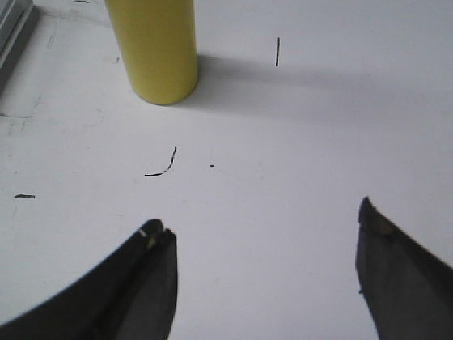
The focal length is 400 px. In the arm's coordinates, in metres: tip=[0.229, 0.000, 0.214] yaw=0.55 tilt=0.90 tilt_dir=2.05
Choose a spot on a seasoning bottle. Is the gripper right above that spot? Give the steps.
Seasoning bottle: pixel (150, 28)
Where the gripper would land: (244, 322)
Gap right in the image ≈ -0.071 m
Gap up in the image ≈ 0.177 m
Image right, in the arm's axes = (cos(yaw), sin(yaw)) = (cos(0.55), sin(0.55)) = (0.853, 0.523)
Image up, in the arm's axes = (-sin(yaw), cos(yaw)) = (-0.523, 0.853)
Move = gap right * image right + gap up * image up = -0.071 * (0.853, 0.523) + 0.177 * (-0.523, 0.853) = (-0.153, 0.114) m
Goal = tip + move = (0.229, 0.000) + (-0.153, 0.114) = (0.076, 0.114) m
Length of the move = sqrt((-0.153)^2 + 0.114^2) = 0.191 m
Lined up (within 0.02 m)? 0.191 >= 0.02, so no
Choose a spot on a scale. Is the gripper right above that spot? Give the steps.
Scale: pixel (12, 19)
Where the gripper would land: (244, 322)
Gap right in the image ≈ -0.210 m
Gap up in the image ≈ 0.243 m
Image right, in the arm's axes = (cos(yaw), sin(yaw)) = (cos(0.55), sin(0.55)) = (0.853, 0.523)
Image up, in the arm's axes = (-sin(yaw), cos(yaw)) = (-0.523, 0.853)
Move = gap right * image right + gap up * image up = -0.210 * (0.853, 0.523) + 0.243 * (-0.523, 0.853) = (-0.306, 0.097) m
Goal = tip + move = (0.229, 0.000) + (-0.306, 0.097) = (-0.077, 0.097) m
Length of the move = sqrt((-0.306)^2 + 0.097^2) = 0.321 m
Lined up (within 0.02 m)? 0.321 >= 0.02, so no
